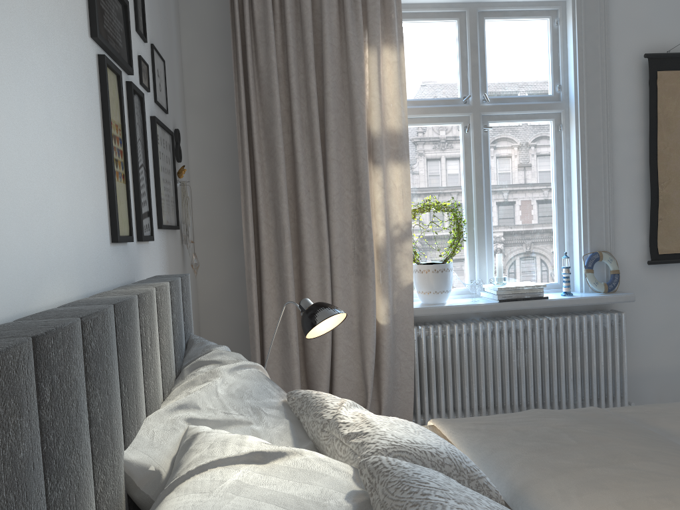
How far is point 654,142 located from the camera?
3.20 metres

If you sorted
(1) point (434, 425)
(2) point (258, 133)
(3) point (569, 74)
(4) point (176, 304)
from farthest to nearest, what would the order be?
(3) point (569, 74), (2) point (258, 133), (1) point (434, 425), (4) point (176, 304)

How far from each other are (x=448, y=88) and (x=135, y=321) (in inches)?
99.9

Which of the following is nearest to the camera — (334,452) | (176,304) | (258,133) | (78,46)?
(334,452)

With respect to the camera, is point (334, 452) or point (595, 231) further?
point (595, 231)

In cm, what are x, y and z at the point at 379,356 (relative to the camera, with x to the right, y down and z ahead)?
(19, 50, 288)

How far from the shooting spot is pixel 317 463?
1121mm

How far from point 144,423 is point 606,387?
8.91 ft

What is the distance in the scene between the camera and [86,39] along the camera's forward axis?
4.91ft

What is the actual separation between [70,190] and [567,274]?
2557 mm

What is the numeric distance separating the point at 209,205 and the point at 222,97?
556 millimetres

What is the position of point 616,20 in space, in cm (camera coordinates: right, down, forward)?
(149, -126, 320)

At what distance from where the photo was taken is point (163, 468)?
1.10 meters

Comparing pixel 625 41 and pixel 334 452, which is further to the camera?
pixel 625 41

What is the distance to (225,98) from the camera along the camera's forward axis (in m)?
3.03

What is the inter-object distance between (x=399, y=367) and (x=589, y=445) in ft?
5.17

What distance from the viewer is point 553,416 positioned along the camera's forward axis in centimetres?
173

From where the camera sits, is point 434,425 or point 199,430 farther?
point 434,425

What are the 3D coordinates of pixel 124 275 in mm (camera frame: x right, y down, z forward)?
(-624, 60, 1708)

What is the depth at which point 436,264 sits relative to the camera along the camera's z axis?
3.04m

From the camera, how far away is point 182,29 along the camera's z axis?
2994 mm

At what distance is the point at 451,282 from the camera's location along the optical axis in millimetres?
3088

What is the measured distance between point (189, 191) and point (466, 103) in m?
1.57
